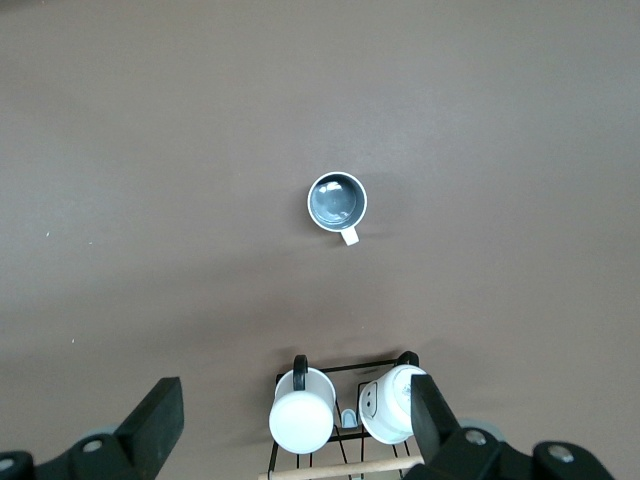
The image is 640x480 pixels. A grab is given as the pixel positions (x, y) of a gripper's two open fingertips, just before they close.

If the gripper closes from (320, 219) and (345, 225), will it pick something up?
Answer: No

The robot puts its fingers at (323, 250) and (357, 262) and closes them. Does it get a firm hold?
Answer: No

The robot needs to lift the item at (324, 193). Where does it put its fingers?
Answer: [[304, 213], [361, 230]]

